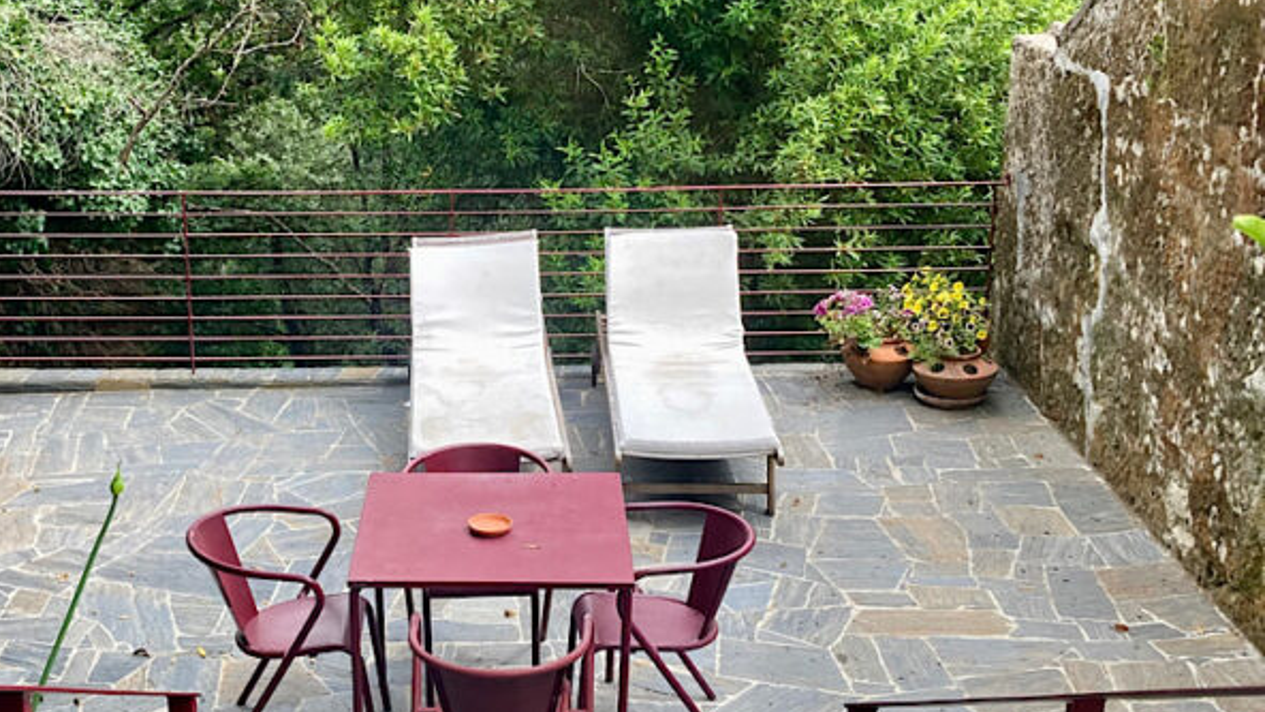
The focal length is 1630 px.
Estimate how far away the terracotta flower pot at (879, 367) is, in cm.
877.3
